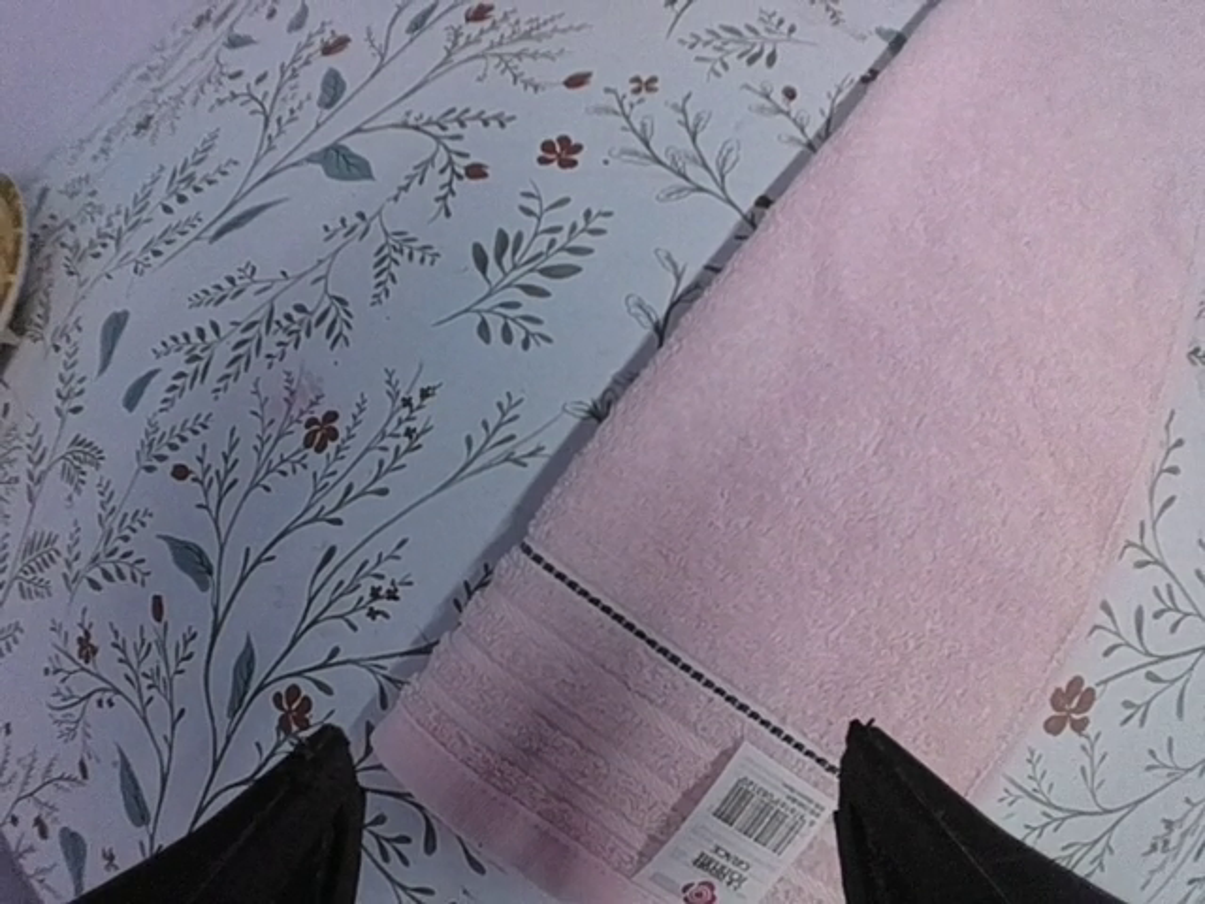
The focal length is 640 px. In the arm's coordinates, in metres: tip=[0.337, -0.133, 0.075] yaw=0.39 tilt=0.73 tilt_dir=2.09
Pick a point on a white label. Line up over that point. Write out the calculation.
White label: pixel (744, 820)
Spot straight below the gripper: (631, 708)
Offset right in the image ~ 0.031 m
Offset up in the image ~ -0.032 m
Image right, in the arm's axes = (cos(yaw), sin(yaw)) = (cos(0.39), sin(0.39)) = (0.925, 0.380)
Image up, in the arm's axes = (-sin(yaw), cos(yaw)) = (-0.380, 0.925)
Move = offset right * image right + offset up * image up = 0.031 * (0.925, 0.380) + (-0.032) * (-0.380, 0.925) = (0.041, -0.018) m
New position = tip + move = (0.337, -0.133) + (0.041, -0.018) = (0.378, -0.151) m
Distance to move = sqrt(0.041**2 + (-0.018)**2) = 0.045 m
Lined up before moving (within 0.02 m)? 0.045 >= 0.02, so no
